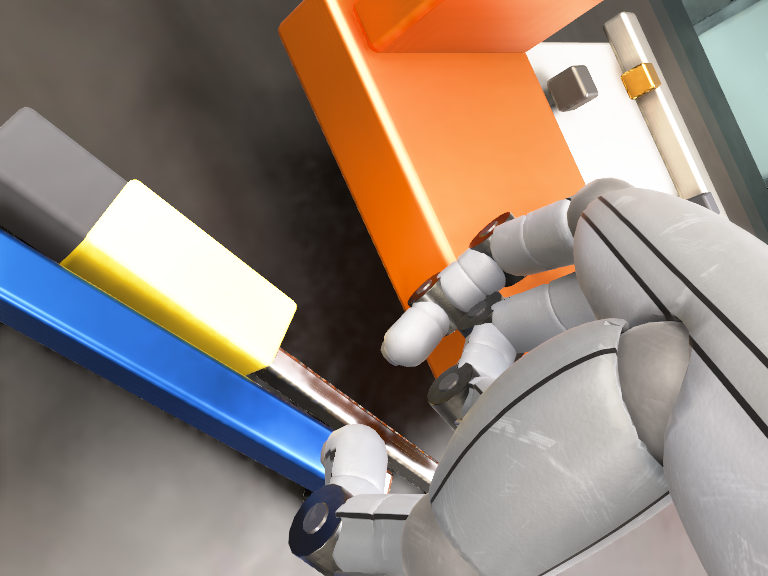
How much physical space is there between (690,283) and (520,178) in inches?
5.86

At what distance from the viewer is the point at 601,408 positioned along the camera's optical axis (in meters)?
0.075

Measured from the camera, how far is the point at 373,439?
0.426 feet

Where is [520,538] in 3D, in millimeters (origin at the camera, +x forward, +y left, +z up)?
(82, -17, -32)

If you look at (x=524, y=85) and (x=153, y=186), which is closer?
(x=153, y=186)

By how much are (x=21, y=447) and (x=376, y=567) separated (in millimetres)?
88

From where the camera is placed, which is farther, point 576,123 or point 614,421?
point 576,123

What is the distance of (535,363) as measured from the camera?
0.275ft

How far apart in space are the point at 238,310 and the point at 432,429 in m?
0.099

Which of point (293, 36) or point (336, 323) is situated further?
point (336, 323)

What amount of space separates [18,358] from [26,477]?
2.7cm

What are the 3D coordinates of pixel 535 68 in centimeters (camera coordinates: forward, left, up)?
(29.2, -6.9, 10.0)

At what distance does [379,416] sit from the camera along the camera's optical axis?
8.60 inches

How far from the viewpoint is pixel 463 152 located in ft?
0.667

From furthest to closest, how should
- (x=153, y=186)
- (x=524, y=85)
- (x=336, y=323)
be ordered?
(x=524, y=85)
(x=336, y=323)
(x=153, y=186)

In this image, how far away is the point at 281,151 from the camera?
22.6 cm

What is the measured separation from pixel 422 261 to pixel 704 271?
11.0cm

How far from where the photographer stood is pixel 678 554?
0.331m

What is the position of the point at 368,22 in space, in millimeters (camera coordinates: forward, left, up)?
(181, 4, 75)

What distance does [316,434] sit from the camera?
0.564 feet

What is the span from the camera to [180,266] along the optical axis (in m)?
0.159

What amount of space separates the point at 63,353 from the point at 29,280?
2.0 centimetres

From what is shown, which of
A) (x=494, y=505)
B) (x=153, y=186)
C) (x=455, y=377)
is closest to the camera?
(x=494, y=505)
